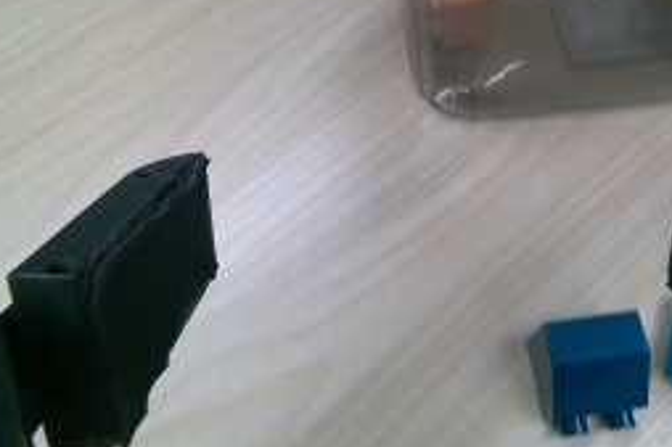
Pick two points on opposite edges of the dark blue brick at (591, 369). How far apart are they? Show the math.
True size ≈ 3.2 cm
Opposite edges: (583, 318), (598, 415)
Size in pixels = √((598 - 583)² + (415 - 318)²) = 98 px
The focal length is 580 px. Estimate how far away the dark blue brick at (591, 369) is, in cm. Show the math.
Distance = focal length · true size / size in pixels = 580 · 3.2 / 98 = 18.9 cm
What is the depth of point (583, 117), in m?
0.256
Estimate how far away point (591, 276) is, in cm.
22.3
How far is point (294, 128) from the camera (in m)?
0.258
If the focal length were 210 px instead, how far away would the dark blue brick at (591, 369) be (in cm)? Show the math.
Distance = focal length · true size / size in pixels = 210 · 3.2 / 98 = 6.9 cm
